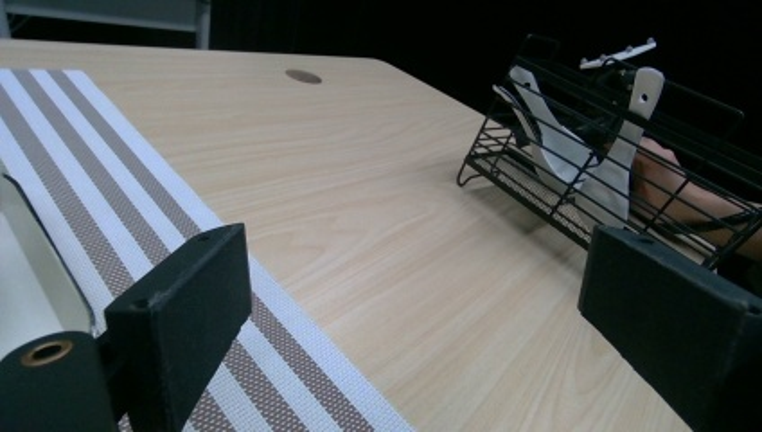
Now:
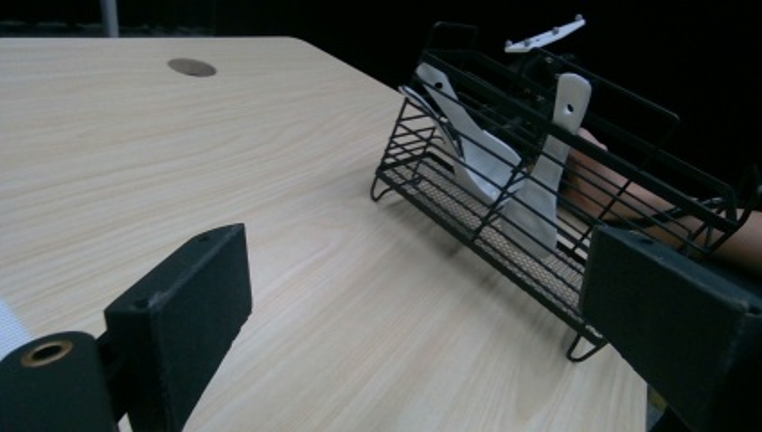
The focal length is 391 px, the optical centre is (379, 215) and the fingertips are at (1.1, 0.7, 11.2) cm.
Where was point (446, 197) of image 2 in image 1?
[526, 183]
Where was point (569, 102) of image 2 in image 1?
[644, 91]
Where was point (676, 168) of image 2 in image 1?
[743, 159]
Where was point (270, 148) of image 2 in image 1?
[371, 139]
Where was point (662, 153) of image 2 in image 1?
[727, 146]
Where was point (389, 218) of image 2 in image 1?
[473, 200]
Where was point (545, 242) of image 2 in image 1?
[618, 213]
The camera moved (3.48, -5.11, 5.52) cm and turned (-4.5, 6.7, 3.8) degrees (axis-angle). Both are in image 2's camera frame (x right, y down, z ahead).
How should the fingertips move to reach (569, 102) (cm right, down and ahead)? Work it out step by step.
Match in image 1: (644, 91)
Lens distortion: small
Without the rotation = (644, 91) rotated by (4.5, -6.7, -3.8) degrees = (579, 51)
Disparity in y = 51 - 102 = -51 px
Pixels from centre = 51 - 215 = -164 px
Depth = (focal length * move down - pixels from centre * move ahead) / disparity = (391 * (-5.11) - (-164) * 5.52) / (-51) = (-1998.01 - (-905.28)) / (-51) = -1092.73 / (-51) = 21.4 cm
Right of the camera = (x - centre x) * depth / focal length = (569 - 379) * 21.4 / 391 = 10.4 cm
Down from the camera = (y - centre y) * depth / focal length = (102 - 215) * 21.4 / 391 = -6.2 cm
From the fingertips = (right, down, depth) - fingertips = (10.4, -6.2, 21.4) - (1.1, 0.7, 11.2) = (9.3, -6.9, 10.2) cm
Between the fingers? no
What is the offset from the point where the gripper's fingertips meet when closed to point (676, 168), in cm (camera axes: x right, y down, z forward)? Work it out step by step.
Match in image 1: (743, 159)
Lens distortion: small
Without the rotation = (743, 159) rotated by (4.5, -6.7, -3.8) degrees = (666, 113)
Disparity in y = 113 - 168 = -55 px
Pixels from centre = 113 - 215 = -102 px
Depth = (focal length * move down - pixels from centre * move ahead) / disparity = (391 * (-5.11) - (-102) * 5.52) / (-55) = (-1998.01 - (-563.04)) / (-55) = -1434.97 / (-55) = 26.1 cm
Right of the camera ≈ 20.1 cm
Down from the camera ≈ -3.2 cm
From the fingertips = (right, down, depth) - fingertips = (20.1, -3.2, 26.1) - (1.1, 0.7, 11.2) = (19.0, -3.9, 14.9) cm
Between the fingers? no
